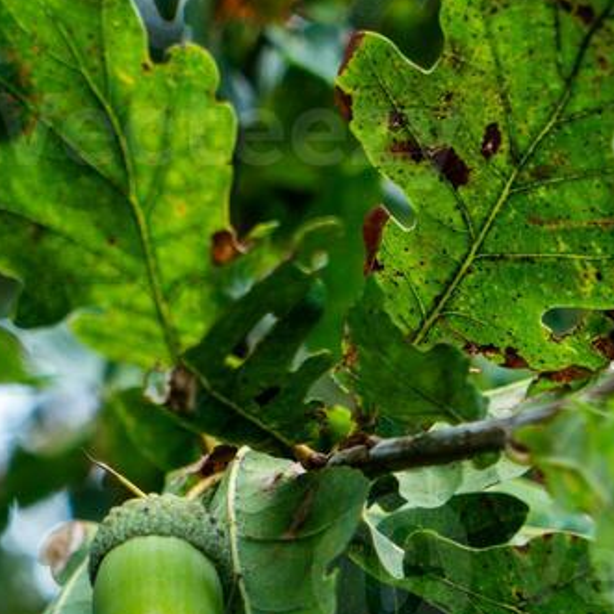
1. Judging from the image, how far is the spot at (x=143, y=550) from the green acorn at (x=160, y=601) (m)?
0.007
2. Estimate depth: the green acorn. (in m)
0.254
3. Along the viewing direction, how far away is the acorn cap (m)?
0.263
